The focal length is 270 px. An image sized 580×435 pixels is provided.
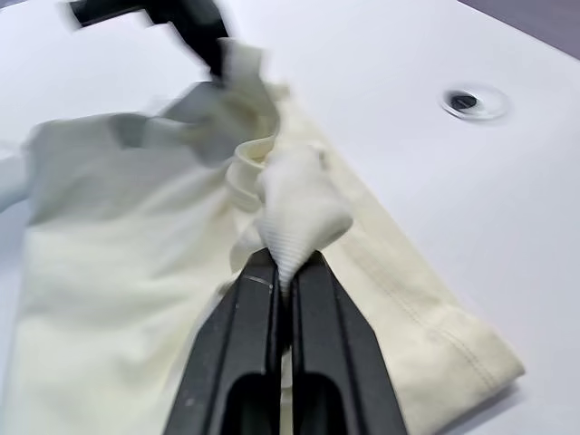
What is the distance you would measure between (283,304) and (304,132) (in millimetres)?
193

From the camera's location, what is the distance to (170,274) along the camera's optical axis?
0.172 m

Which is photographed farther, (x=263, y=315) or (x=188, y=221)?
(x=188, y=221)

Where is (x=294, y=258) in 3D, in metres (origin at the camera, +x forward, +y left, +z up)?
(0.074, -0.001, -0.007)

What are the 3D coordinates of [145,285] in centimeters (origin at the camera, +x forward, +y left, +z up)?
(16.9, 8.8, -3.2)

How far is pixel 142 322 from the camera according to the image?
156 mm

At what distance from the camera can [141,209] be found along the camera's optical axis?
7.89 inches

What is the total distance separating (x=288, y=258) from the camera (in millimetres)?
74

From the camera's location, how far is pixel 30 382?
0.450ft

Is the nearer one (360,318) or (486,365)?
(360,318)

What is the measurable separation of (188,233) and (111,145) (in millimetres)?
94

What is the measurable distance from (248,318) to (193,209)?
15.4 centimetres

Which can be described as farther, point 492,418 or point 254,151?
point 254,151

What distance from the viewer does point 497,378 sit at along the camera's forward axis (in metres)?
0.124

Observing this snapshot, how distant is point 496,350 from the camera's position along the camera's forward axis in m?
0.130

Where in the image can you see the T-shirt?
[118, 271]

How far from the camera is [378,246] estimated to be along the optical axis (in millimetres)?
167

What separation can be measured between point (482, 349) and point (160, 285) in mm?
176
